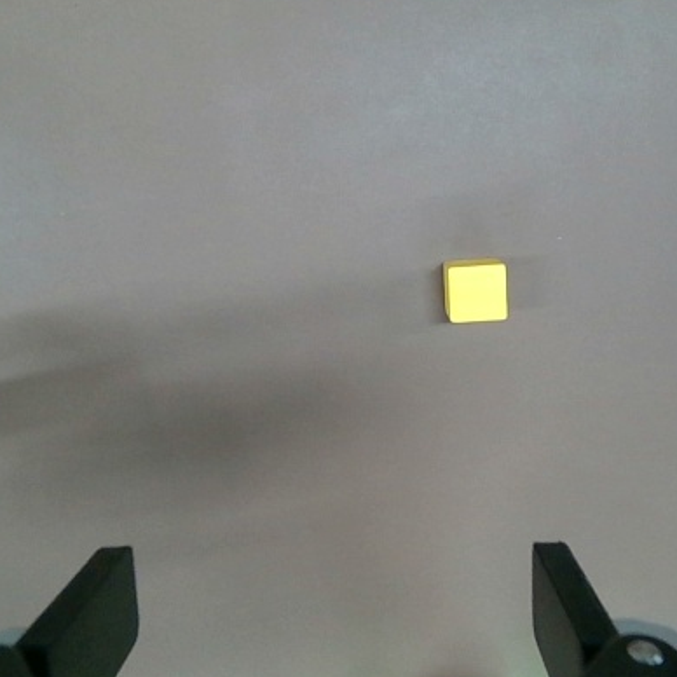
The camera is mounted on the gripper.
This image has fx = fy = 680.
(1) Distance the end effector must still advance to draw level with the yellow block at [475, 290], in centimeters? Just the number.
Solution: 42.8
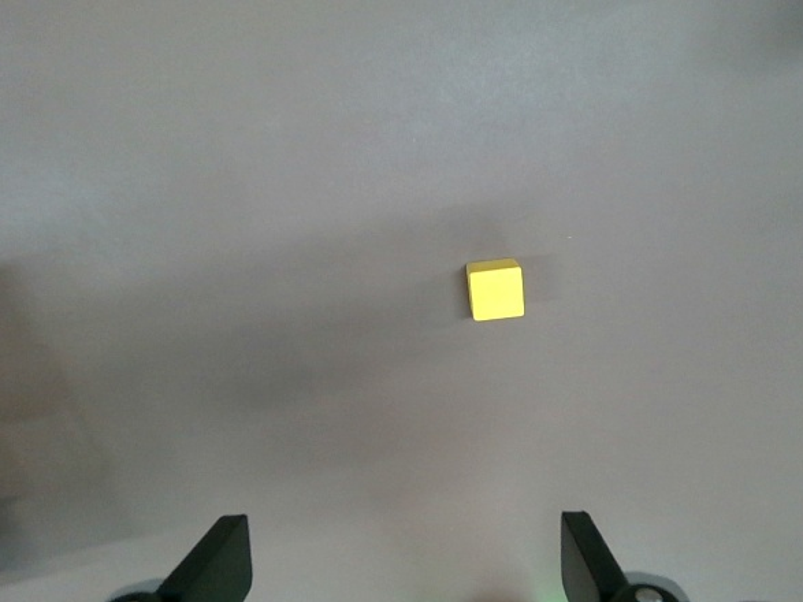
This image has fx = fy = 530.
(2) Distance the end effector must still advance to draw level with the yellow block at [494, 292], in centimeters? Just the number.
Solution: 35.4
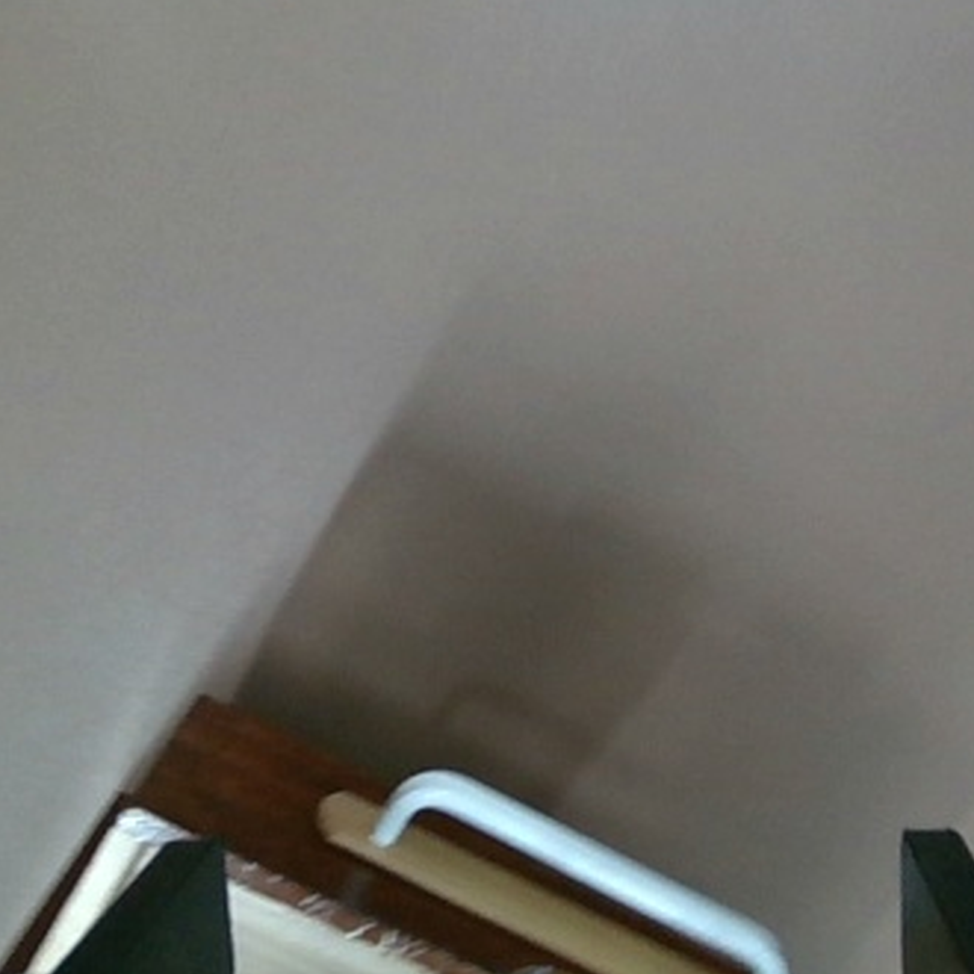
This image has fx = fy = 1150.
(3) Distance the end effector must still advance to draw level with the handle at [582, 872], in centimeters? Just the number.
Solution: 23.5
